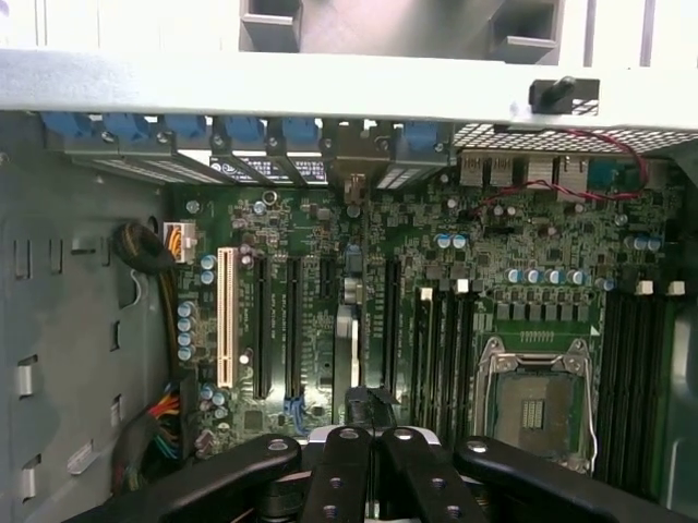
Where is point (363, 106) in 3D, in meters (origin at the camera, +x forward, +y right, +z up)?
(0.117, 0.004, 0.044)

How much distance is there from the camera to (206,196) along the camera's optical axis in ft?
0.875

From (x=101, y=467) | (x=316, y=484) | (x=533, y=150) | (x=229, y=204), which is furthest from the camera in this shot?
(x=229, y=204)

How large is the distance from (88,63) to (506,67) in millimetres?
114

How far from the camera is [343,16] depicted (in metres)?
0.275

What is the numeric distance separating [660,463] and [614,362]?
0.076 meters

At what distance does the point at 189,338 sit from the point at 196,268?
0.143 ft

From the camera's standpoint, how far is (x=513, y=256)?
0.272 m

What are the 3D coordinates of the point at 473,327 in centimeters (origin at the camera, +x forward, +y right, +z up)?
(27.5, 8.1, -3.9)

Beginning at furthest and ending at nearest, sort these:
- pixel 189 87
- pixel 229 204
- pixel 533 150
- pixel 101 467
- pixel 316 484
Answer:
pixel 229 204 > pixel 533 150 > pixel 101 467 > pixel 189 87 > pixel 316 484

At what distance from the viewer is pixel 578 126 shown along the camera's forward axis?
0.396ft

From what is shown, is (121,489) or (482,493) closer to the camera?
(482,493)

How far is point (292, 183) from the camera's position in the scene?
256 millimetres

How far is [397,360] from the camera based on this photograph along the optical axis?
0.903 feet

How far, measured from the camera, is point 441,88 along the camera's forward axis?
0.117 metres

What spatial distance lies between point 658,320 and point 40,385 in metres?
0.335

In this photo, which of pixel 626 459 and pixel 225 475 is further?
pixel 626 459

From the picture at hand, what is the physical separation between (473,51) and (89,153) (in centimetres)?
23.6

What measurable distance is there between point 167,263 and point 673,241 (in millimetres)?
308

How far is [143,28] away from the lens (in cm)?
27.7

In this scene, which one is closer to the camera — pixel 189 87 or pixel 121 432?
pixel 189 87

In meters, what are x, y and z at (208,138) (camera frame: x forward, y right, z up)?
(0.158, -0.051, 0.047)

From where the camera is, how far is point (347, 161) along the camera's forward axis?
6.37 inches
